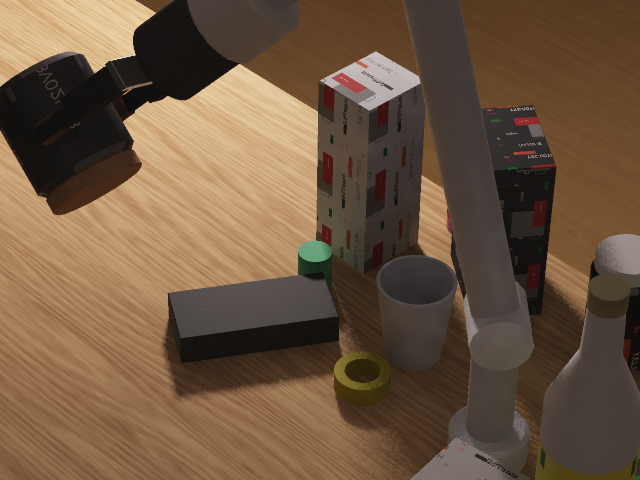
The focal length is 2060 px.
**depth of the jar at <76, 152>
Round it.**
That's 1.5m.

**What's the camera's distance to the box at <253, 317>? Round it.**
It's roughly 1.9m from the lens.

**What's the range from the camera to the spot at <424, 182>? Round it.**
Approximately 2.1m.

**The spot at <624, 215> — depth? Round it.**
Its depth is about 3.2m.

